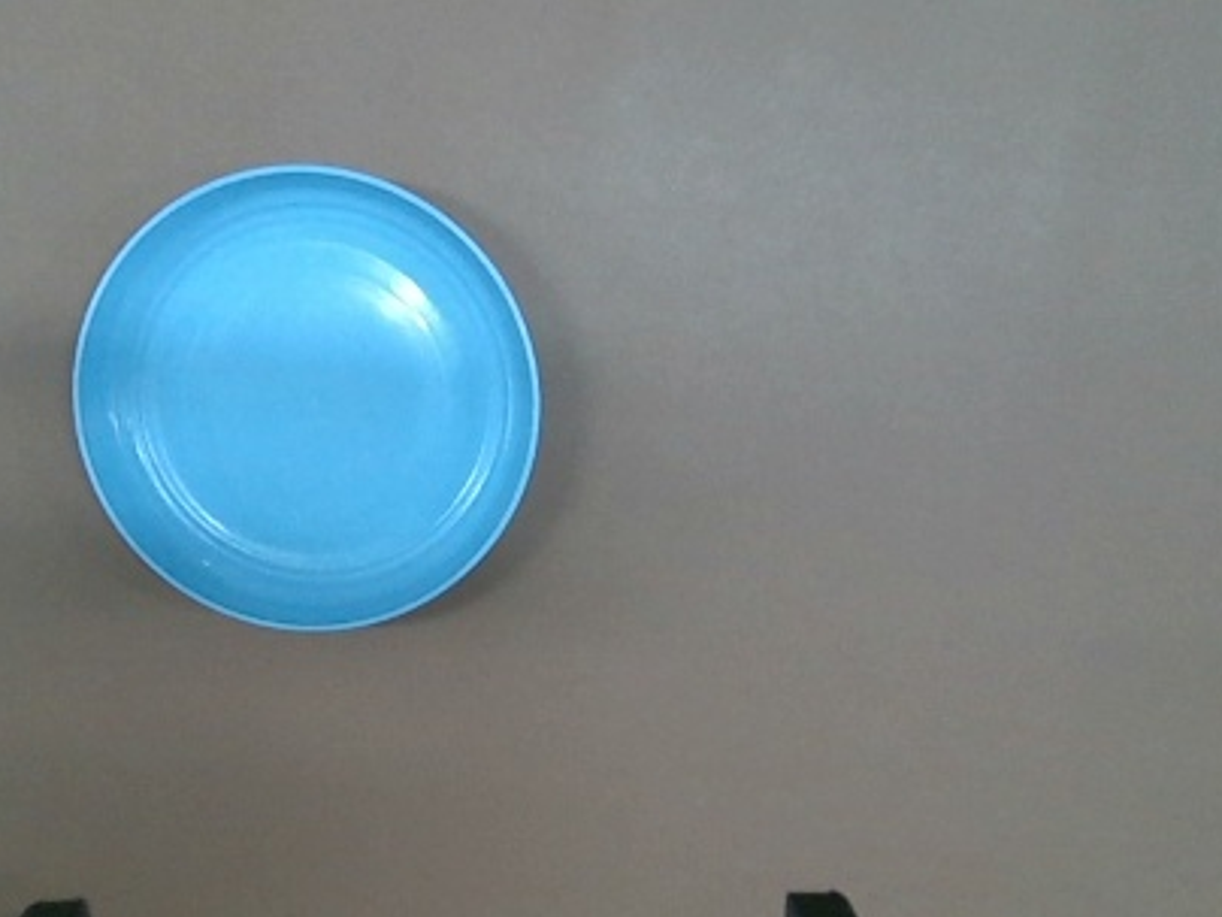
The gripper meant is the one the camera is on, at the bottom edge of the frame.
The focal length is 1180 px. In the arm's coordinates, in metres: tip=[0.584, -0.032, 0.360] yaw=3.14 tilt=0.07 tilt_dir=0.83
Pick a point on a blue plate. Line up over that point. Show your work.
Blue plate: pixel (303, 400)
Spot straight below the gripper: (525, 492)
Error right in the image: about -0.097 m
Error up in the image: about 0.039 m
Image right, in the arm's axes = (cos(yaw), sin(yaw)) = (cos(3.14), sin(3.14)) = (-1.000, 0.002)
Image up, in the arm's axes = (-sin(yaw), cos(yaw)) = (-0.002, -1.000)
Move = error right * image right + error up * image up = -0.097 * (-1.000, 0.002) + 0.039 * (-0.002, -1.000) = (0.097, -0.039) m
New position = tip + move = (0.584, -0.032) + (0.097, -0.039) = (0.681, -0.071) m
Distance to move = sqrt(0.097^2 + (-0.039)^2) = 0.105 m
Lined up before the move (within 0.02 m)? 0.105 >= 0.02, so no
